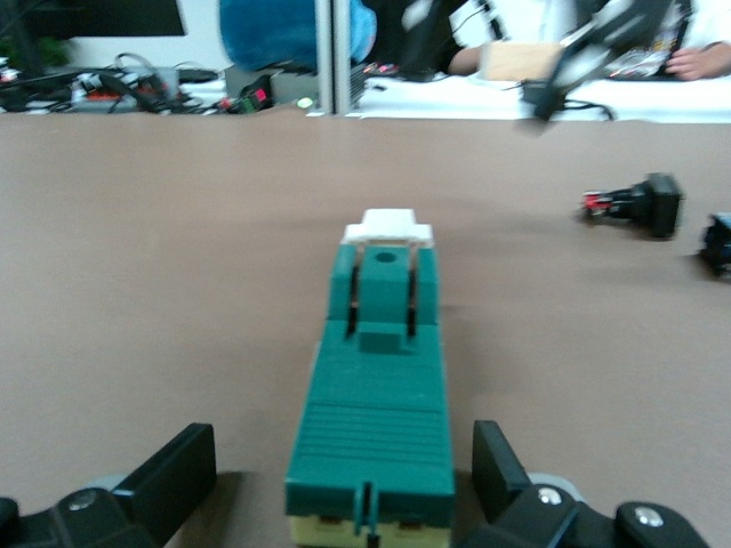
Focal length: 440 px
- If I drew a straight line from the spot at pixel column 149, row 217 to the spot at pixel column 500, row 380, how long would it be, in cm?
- 27.9 centimeters
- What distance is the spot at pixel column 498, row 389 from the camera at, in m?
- 0.181 meters
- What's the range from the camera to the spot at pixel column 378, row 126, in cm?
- 61.9 centimeters
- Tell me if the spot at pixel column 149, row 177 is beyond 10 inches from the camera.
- yes
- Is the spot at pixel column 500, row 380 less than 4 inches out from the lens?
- no
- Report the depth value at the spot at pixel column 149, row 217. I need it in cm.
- 33.1 centimeters
